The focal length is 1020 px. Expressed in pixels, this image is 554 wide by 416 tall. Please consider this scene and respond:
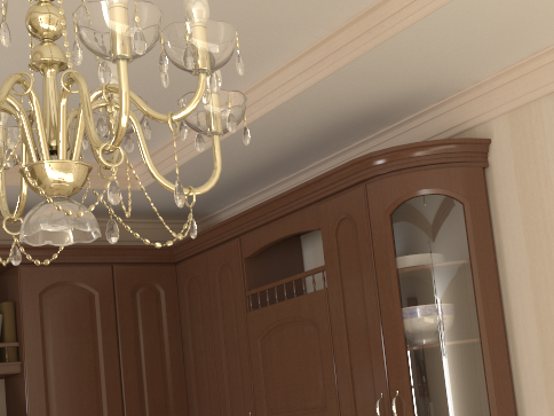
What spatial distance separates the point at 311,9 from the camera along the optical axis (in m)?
2.93

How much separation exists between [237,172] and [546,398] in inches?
67.1

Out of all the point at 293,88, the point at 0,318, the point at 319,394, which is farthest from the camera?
the point at 0,318

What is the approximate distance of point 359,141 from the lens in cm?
394

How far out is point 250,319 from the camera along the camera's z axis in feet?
13.5

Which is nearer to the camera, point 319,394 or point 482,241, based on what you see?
point 482,241

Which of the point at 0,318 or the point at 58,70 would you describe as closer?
the point at 58,70

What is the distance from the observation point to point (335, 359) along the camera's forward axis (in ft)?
11.8

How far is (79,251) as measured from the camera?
14.7 ft

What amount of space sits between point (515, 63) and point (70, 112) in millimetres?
2107

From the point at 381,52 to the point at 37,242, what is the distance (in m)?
1.84

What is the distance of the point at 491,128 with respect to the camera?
132 inches

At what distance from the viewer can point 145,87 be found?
346cm

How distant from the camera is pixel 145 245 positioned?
4633 millimetres

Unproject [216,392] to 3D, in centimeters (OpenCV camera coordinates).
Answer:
(-26, 79, 436)

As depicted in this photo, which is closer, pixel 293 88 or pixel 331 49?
pixel 331 49

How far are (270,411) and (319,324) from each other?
0.52 meters

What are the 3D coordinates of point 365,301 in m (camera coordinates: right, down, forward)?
(0.30, 0.32, 3.44)

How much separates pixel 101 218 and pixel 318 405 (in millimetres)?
1669

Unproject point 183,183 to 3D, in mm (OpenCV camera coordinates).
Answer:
(-389, -99, 4369)

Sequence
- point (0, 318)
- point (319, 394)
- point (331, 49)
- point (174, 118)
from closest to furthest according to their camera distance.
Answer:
point (174, 118), point (331, 49), point (319, 394), point (0, 318)

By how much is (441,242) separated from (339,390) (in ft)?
2.22

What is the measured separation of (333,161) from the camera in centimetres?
413
